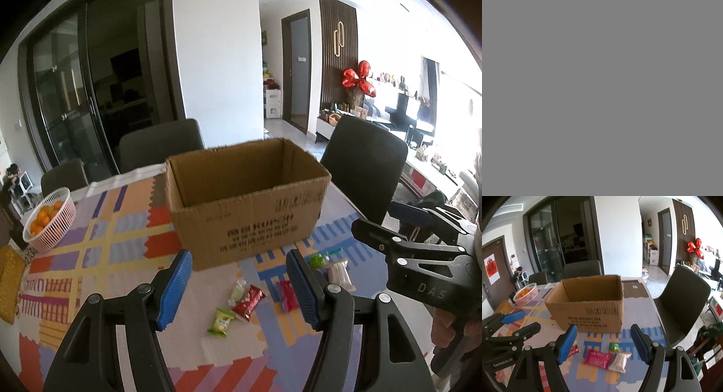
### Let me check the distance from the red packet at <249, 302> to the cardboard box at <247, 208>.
Around 0.138 metres, point to point.

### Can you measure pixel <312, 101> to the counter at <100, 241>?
Somewhere around 2.786 metres.

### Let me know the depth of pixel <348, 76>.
Looks like 1.664 metres.

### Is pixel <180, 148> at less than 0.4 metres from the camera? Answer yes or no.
no

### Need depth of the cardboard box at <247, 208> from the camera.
Somewhere near 0.231 metres.

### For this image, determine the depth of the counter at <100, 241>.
Roughly 0.356 metres from the viewpoint.

